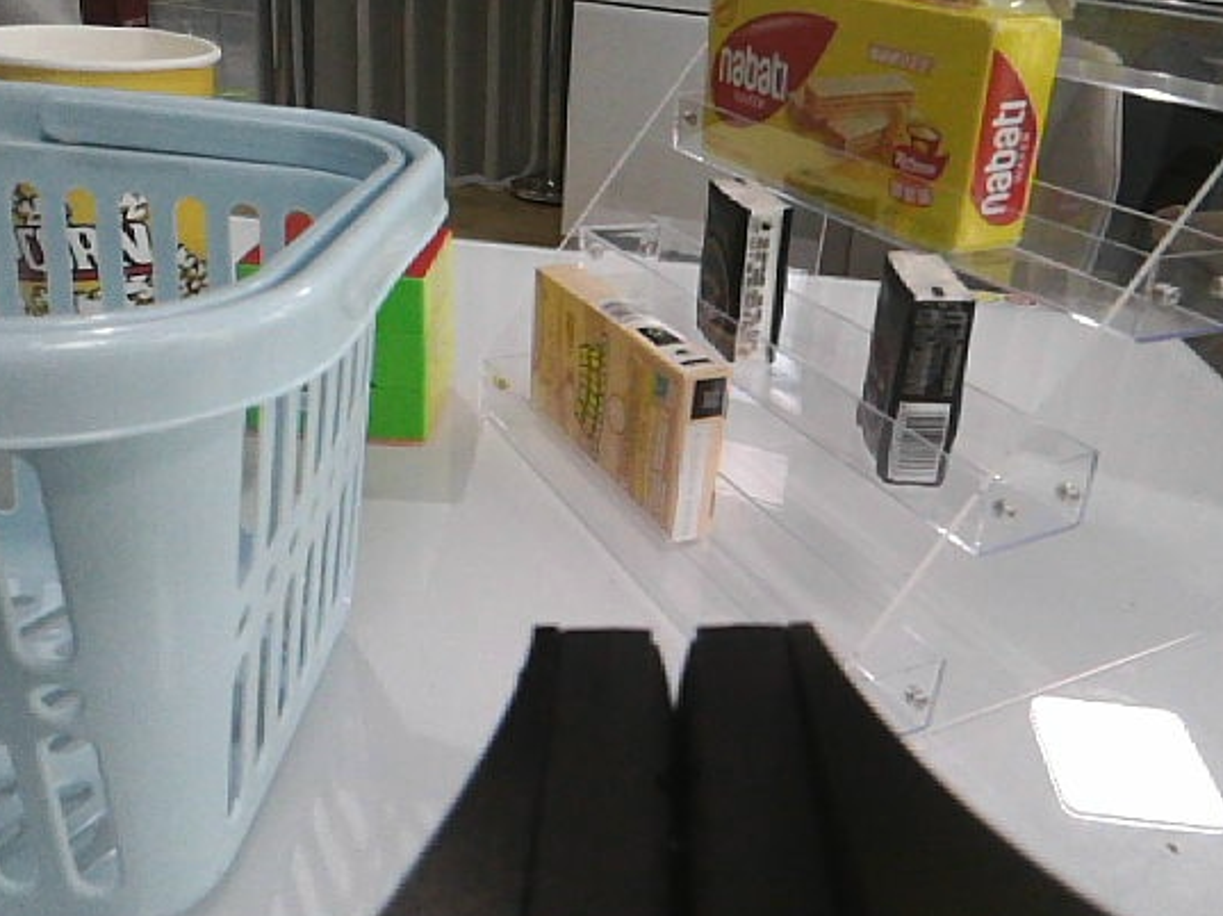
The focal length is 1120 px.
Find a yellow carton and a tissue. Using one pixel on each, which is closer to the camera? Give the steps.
Yellow carton: at (627, 420), depth ≈ 51.5 cm
Tissue: at (916, 372), depth ≈ 39.5 cm
Comparison: 39.5 < 51.5
Answer: tissue
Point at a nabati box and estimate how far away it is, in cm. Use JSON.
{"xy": [877, 92], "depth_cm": 47.2}
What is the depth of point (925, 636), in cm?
46.2
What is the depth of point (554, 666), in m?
0.104
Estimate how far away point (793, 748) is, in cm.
9.4
